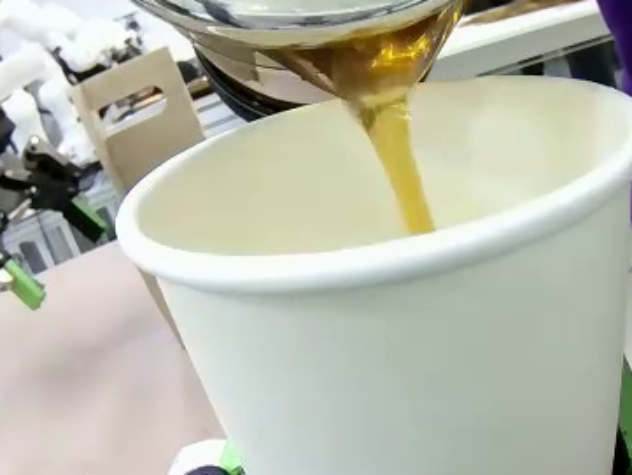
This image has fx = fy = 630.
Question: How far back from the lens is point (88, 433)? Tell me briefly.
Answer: Point (88, 433) appears at a camera distance of 0.44 metres.

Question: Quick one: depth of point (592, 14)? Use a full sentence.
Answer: The distance between the camera and point (592, 14) comes out to 1.59 metres.

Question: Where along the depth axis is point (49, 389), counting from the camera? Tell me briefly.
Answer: The camera sees point (49, 389) at a depth of 0.52 metres.

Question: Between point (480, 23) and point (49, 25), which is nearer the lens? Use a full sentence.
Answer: Comparing point (49, 25) and point (480, 23), the smaller distance from the camera belongs to point (480, 23).

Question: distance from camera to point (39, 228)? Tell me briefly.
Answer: Along the camera's viewing axis, point (39, 228) is 2.08 metres out.

